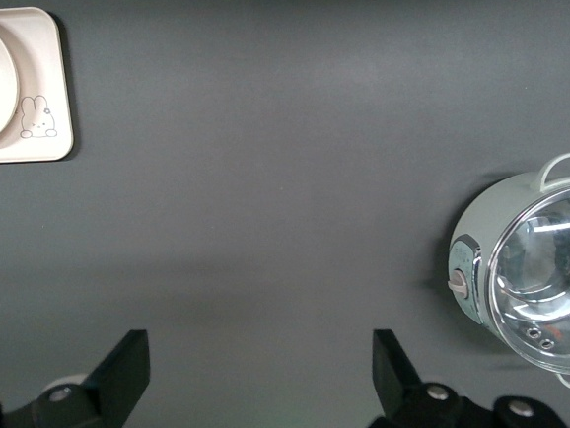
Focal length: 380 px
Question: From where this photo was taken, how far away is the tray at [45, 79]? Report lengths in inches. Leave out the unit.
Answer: 22.2

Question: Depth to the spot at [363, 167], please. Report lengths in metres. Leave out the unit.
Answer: 0.575

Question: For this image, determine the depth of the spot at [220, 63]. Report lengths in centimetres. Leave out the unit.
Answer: 55.4

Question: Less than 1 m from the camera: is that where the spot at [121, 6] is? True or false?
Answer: True.

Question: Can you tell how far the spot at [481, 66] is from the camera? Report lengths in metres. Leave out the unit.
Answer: 0.542

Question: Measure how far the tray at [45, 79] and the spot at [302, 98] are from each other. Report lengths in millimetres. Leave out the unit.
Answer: 389

